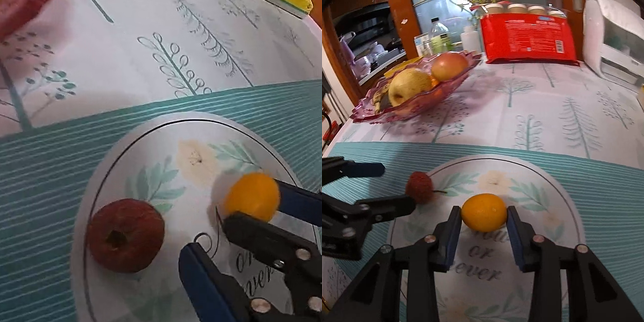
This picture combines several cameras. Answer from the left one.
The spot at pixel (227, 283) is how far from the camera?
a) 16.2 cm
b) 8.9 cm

b

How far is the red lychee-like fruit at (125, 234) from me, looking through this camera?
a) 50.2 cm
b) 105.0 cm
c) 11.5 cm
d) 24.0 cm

c

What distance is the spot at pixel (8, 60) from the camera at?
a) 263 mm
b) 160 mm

b

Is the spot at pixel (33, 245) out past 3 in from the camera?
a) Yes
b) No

a

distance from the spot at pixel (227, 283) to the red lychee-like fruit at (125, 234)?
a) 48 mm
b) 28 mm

a

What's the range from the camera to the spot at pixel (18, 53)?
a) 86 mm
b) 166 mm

b

